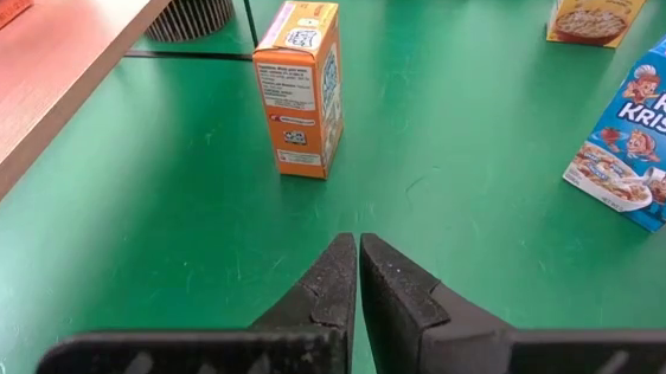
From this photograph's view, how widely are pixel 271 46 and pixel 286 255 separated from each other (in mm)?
148

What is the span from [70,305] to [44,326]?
0.019m

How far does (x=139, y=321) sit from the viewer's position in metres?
0.262

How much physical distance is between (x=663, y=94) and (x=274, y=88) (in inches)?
9.41

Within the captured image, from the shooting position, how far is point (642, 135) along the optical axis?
9.97 inches

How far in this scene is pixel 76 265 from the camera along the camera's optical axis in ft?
0.952

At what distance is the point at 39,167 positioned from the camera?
35.7 centimetres

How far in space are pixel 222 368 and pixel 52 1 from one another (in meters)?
0.311

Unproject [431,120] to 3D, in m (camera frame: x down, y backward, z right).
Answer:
(-0.064, -0.369, 0.094)

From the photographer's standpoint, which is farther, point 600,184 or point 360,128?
point 360,128

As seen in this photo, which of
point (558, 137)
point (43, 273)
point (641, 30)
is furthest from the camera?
point (641, 30)

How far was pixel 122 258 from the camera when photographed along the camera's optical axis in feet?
0.961

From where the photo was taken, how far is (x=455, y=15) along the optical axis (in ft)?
1.567

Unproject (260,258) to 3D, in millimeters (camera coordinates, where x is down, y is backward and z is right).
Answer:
(54, -287, -55)

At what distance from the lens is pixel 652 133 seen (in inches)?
9.77

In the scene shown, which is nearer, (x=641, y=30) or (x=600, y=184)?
(x=600, y=184)

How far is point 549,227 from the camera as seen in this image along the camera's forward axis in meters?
0.292

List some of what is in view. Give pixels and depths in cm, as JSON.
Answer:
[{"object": "upright orange box", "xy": [301, 89], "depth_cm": 25.4}]
